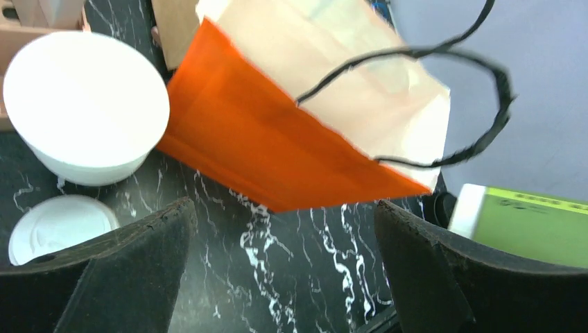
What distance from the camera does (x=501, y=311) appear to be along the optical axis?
0.202 ft

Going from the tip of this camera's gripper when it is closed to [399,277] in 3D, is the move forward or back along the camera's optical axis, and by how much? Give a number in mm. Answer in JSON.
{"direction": "back", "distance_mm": 33}

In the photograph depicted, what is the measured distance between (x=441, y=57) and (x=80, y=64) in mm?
755

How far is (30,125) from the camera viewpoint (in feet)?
0.543

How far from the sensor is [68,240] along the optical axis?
11.26 inches

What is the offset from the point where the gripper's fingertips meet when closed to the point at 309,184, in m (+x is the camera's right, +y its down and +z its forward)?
(0.024, -0.002, 0.156)

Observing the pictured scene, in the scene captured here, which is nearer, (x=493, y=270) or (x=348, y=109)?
(x=493, y=270)

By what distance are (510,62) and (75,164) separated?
759mm

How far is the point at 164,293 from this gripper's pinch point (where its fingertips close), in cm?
6.5

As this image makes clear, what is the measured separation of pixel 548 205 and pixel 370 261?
1.286 feet

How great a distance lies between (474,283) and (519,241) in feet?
0.485

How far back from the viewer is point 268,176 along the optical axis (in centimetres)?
32.9

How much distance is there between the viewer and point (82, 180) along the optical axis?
0.221 m

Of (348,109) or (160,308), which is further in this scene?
(348,109)

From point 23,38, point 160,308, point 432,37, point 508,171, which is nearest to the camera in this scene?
point 160,308

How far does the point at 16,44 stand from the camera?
27.5 centimetres

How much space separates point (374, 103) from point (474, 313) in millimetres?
281

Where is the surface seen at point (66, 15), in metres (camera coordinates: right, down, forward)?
(-0.205, -0.142, 0.273)

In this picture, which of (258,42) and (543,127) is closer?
(258,42)

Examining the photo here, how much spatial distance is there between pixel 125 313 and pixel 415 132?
27.6cm

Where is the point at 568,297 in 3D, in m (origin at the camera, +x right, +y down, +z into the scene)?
(0.046, 0.021, 0.049)

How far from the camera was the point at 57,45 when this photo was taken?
0.181 m

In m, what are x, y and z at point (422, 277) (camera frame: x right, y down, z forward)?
(0.044, 0.035, 0.097)

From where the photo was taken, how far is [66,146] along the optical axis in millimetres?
173

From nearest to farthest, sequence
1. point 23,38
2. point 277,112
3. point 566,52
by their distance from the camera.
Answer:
point 277,112, point 23,38, point 566,52

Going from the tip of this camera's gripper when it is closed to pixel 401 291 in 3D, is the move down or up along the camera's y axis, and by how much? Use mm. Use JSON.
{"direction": "down", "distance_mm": 29}

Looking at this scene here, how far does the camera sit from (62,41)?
0.182 m
